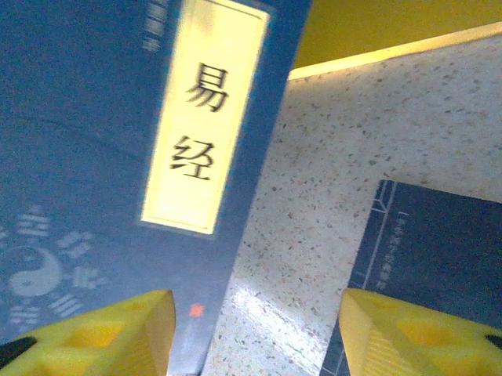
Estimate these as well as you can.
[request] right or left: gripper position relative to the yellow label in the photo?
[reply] Right.
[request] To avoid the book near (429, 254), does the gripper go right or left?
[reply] Left.
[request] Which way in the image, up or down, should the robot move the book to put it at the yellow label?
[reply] Up.
